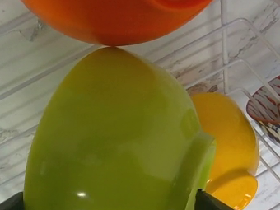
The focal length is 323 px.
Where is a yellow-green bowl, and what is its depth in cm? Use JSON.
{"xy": [109, 153], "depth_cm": 11.6}
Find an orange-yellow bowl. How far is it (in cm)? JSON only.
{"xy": [228, 149], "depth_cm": 21.3}
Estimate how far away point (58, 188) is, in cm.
11.6
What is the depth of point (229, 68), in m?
0.263
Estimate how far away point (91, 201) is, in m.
0.115
